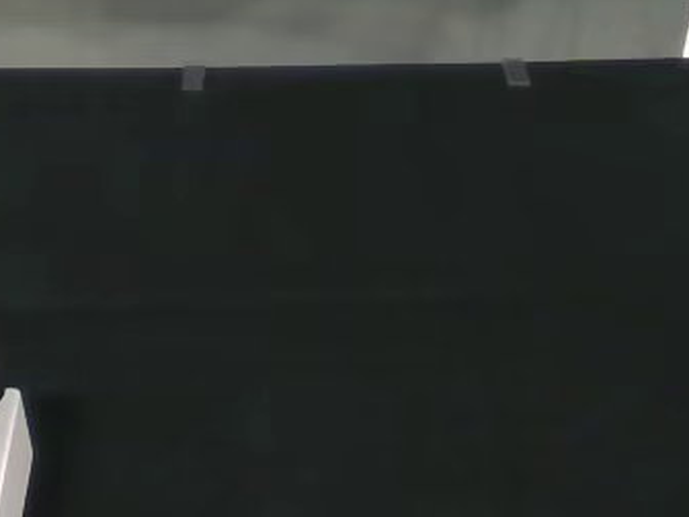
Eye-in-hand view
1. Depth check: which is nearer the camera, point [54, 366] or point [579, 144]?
Point [54, 366]
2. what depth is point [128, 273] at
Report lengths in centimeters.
82.5 cm
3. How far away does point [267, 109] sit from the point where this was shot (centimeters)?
100.8 cm
